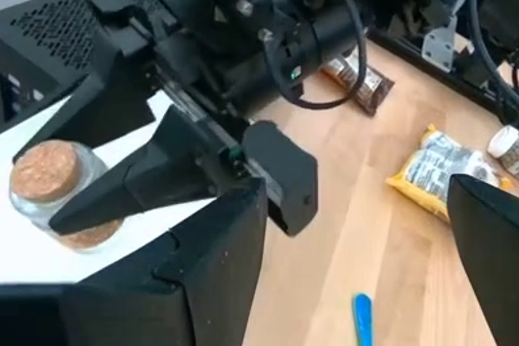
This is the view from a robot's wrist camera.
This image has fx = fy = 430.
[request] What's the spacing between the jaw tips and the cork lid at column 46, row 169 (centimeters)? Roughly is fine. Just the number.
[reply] 15
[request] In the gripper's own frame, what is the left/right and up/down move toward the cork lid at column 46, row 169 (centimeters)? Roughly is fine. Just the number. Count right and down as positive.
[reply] -13, 3
